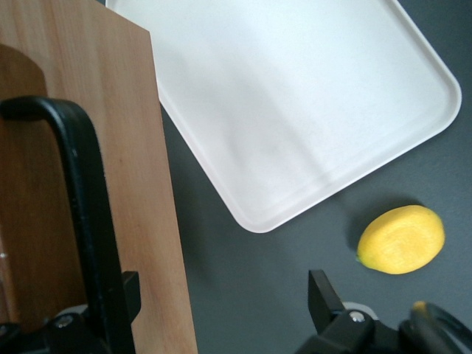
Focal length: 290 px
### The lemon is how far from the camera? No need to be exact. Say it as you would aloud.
eleven inches

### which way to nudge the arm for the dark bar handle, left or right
left

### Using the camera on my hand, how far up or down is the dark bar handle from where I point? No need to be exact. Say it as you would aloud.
two inches up

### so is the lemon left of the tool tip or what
nope

